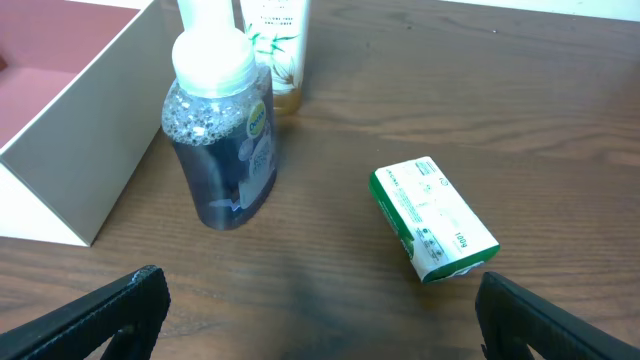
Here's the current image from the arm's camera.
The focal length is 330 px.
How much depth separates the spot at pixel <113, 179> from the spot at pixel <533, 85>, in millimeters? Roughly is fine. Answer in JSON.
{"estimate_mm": 148}
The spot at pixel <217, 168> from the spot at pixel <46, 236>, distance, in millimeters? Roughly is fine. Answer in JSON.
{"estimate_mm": 135}
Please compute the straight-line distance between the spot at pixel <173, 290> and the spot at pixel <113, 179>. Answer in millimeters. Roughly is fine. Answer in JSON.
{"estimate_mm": 99}
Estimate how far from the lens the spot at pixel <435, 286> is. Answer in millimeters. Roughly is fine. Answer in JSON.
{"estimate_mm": 223}
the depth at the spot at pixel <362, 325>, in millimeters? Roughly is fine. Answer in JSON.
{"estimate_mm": 204}
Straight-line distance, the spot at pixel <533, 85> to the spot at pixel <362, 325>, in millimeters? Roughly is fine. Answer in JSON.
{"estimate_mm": 363}
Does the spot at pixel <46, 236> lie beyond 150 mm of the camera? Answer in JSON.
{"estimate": true}
